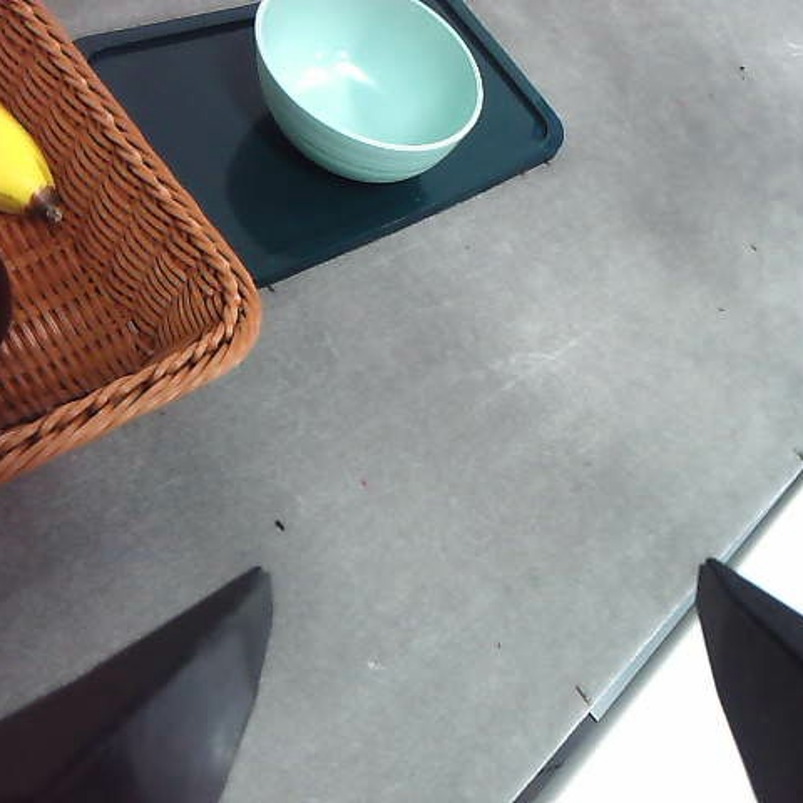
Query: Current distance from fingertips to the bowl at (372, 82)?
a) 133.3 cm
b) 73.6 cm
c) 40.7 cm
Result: c
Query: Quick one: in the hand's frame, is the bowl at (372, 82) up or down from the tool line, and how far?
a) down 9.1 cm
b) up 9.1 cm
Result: b
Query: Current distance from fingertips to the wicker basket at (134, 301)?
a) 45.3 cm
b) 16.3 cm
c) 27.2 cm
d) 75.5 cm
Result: c
